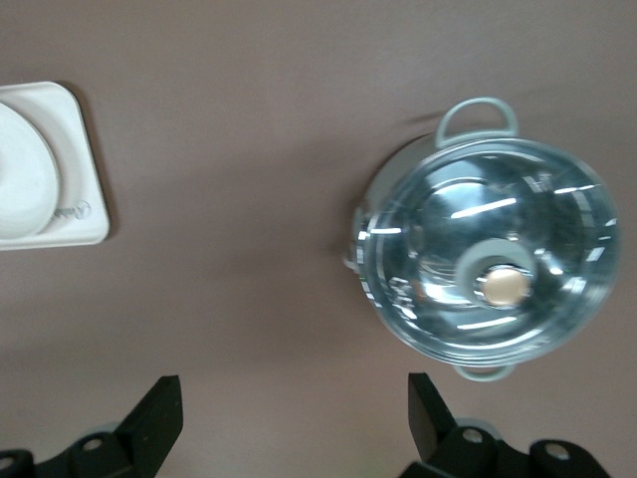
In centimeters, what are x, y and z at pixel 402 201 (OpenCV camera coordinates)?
(8.4, -4.0, 39.5)

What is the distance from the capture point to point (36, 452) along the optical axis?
2.371 ft

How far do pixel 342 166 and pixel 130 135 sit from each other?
288 millimetres

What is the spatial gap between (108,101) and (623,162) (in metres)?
0.653

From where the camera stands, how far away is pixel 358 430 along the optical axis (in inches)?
24.72

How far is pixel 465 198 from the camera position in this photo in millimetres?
456

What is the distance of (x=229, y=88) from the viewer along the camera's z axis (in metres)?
0.483

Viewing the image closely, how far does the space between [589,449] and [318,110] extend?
65.3 centimetres

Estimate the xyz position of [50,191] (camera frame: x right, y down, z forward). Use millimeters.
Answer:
(-388, -70, 547)

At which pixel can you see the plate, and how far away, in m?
(26,184), 0.548 m

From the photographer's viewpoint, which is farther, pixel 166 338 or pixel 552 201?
pixel 166 338

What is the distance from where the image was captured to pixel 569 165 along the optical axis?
0.340 metres

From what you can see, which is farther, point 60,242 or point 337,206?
point 60,242

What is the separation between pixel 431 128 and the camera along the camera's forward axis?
473mm

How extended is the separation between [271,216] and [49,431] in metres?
0.603

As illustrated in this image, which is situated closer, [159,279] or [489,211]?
[489,211]

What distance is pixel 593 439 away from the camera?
0.586 metres

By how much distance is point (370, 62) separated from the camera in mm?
457
